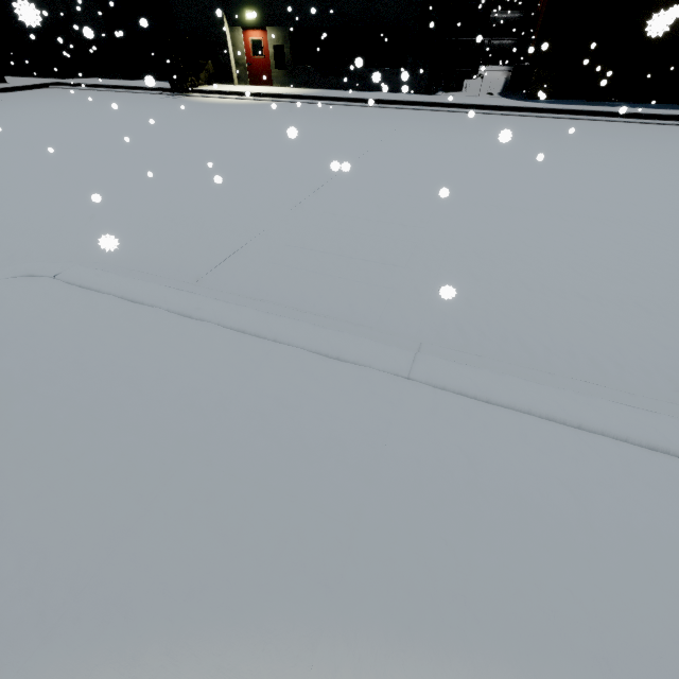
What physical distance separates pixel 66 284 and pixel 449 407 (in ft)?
14.4

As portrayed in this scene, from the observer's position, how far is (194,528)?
2.00 m

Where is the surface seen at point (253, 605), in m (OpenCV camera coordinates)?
(-0.44, 1.36, 1.73)

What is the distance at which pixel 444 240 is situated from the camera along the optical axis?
17.6 feet

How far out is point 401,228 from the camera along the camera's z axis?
5.70 m

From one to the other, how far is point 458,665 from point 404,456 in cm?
104

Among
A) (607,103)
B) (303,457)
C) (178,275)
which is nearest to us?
(303,457)

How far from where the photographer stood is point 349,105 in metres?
15.3

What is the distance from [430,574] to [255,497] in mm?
1100

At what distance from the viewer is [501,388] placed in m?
2.73

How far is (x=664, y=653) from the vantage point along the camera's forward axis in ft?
5.23

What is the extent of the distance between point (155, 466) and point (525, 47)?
42478 millimetres

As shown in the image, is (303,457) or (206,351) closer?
(303,457)

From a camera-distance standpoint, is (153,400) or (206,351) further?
(206,351)

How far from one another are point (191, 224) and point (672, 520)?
21.9ft

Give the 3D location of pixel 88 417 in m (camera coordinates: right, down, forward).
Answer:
(-1.91, 0.59, 2.58)

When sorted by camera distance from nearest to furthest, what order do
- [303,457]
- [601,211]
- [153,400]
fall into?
[303,457] < [153,400] < [601,211]

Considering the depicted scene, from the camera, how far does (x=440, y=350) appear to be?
11.1 ft

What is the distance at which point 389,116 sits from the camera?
13.4 meters

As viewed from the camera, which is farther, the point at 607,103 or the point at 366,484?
the point at 607,103

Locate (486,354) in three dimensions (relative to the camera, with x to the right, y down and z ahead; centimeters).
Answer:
(149, 16, 345)

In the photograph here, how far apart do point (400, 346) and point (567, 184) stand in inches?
265

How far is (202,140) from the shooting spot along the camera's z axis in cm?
1042
